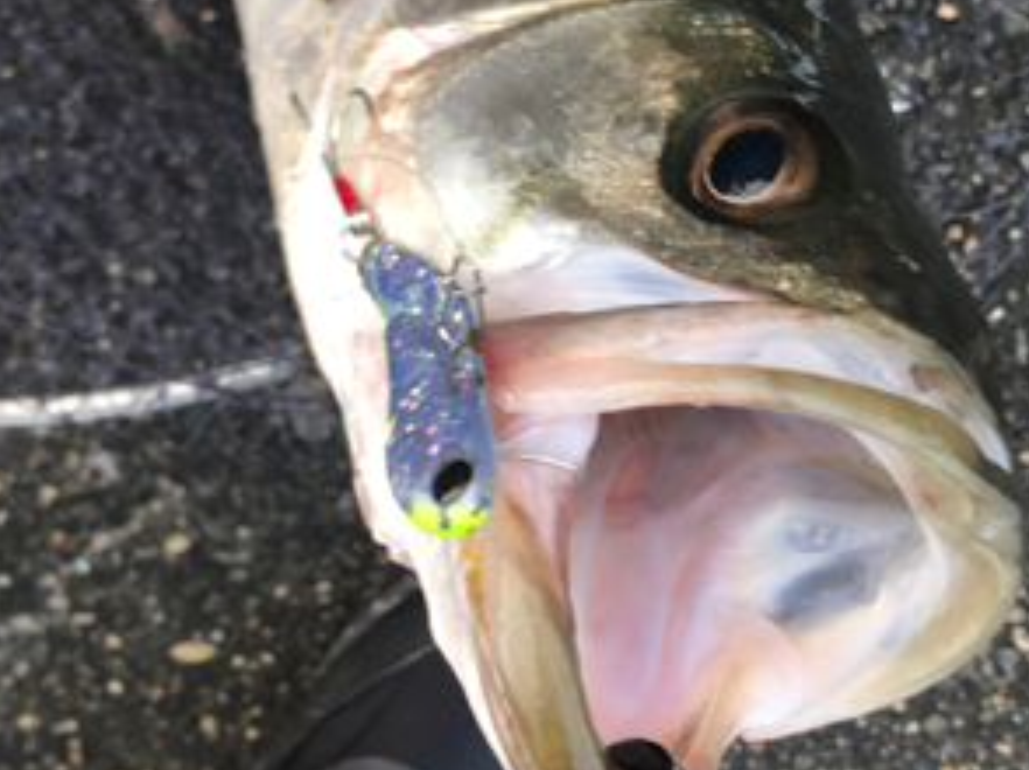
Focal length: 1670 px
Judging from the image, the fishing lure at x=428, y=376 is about 3.1 inches long.
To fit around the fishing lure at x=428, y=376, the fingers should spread 0.7 inches.
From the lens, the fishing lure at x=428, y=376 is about 11.7 inches away.
